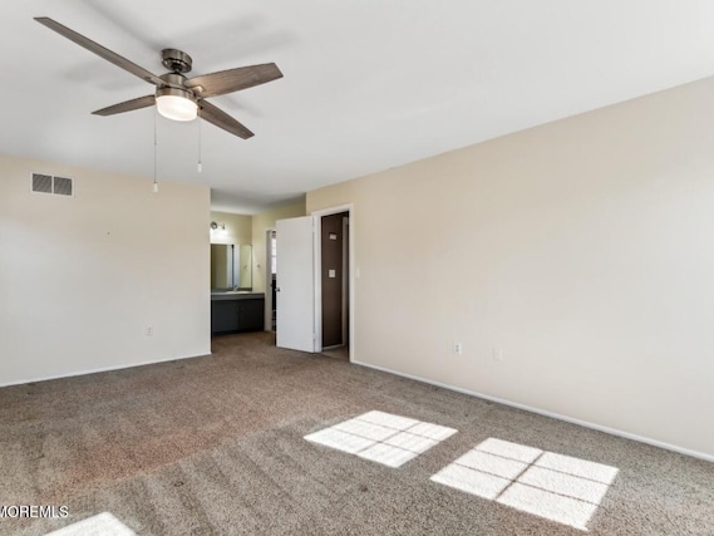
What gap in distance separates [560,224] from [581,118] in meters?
0.82

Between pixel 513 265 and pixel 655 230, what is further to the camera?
pixel 513 265

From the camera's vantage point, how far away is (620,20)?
1.88m

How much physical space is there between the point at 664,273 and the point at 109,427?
4.18 metres

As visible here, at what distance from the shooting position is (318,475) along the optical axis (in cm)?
221

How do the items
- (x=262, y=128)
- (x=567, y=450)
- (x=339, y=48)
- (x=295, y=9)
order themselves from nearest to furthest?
(x=295, y=9) → (x=339, y=48) → (x=567, y=450) → (x=262, y=128)

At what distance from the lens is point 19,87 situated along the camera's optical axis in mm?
2363

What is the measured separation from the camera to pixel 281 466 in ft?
7.53

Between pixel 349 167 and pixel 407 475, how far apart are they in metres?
3.26

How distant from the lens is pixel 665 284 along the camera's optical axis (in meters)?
2.59

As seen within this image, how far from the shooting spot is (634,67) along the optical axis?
231cm

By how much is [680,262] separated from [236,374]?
416 centimetres

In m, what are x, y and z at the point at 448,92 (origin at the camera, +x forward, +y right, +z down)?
(2.58, 0.62, -1.21)

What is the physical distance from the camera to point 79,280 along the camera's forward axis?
4.25 m

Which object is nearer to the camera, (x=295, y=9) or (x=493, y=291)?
(x=295, y=9)

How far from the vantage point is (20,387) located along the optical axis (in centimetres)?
376

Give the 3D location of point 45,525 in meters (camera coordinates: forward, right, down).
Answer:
(1.73, -1.48, 1.22)

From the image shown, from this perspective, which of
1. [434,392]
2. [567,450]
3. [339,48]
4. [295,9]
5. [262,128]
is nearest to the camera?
[295,9]

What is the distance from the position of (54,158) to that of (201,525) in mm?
4110

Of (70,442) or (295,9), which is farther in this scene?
(70,442)

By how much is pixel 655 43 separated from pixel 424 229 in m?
2.32

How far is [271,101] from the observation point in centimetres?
264

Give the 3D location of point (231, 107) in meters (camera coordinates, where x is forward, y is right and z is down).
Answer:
(2.71, -0.92, -1.18)
